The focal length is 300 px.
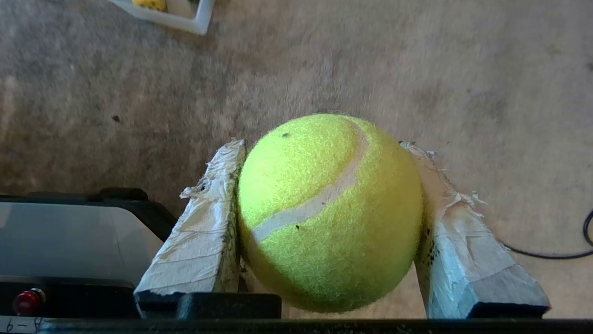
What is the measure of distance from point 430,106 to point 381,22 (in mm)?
207

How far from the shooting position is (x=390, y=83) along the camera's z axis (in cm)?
62.4

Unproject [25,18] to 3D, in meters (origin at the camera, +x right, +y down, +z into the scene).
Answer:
(-0.573, -0.317, 0.624)

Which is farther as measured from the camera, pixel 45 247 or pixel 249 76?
pixel 249 76

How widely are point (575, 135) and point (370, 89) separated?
0.45 m

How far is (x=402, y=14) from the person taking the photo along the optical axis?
626mm

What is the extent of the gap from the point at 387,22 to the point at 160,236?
593 mm

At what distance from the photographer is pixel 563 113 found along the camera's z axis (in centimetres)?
62.8

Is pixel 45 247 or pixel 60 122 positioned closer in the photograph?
pixel 45 247

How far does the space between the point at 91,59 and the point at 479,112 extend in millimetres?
830

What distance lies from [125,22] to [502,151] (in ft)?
2.78

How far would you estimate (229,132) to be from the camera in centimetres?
62.0

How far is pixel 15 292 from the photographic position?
1.202 ft

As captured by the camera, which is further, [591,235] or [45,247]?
[591,235]

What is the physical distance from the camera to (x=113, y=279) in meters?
0.37

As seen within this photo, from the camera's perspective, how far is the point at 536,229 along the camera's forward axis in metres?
0.63

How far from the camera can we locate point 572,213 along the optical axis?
62.6 cm

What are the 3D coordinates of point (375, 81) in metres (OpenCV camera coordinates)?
(0.164, -0.184, 0.624)

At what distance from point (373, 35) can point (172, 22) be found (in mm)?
415

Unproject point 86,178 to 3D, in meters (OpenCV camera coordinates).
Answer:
(-0.442, 0.020, 0.620)

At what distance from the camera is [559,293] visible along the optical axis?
2.053 ft
